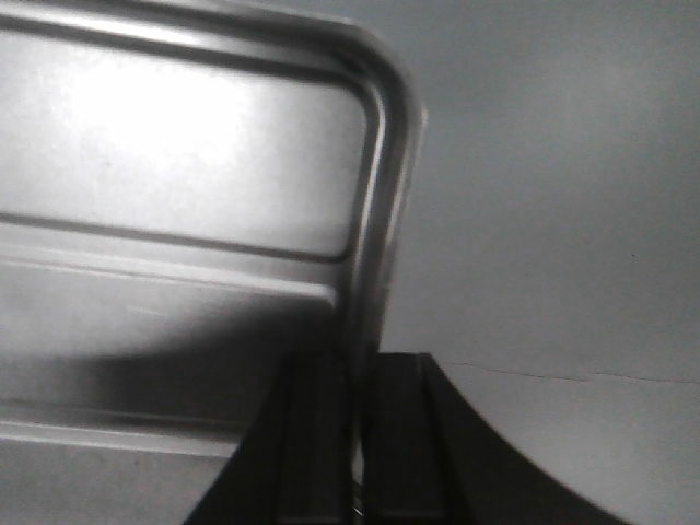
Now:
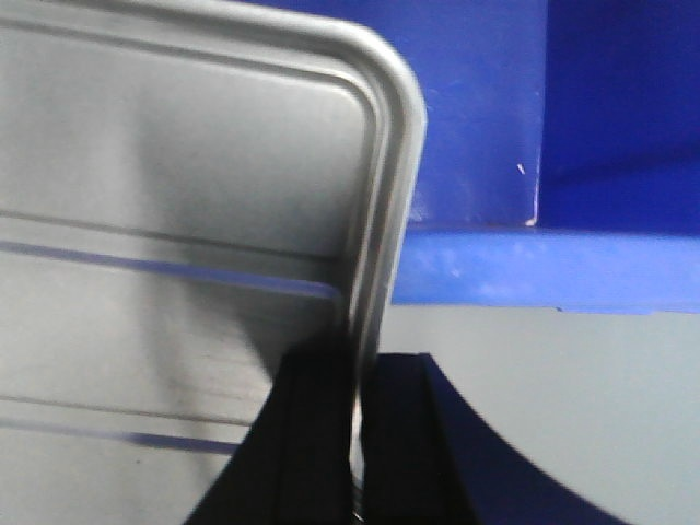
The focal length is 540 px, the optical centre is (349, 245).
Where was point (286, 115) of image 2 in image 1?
[286, 111]
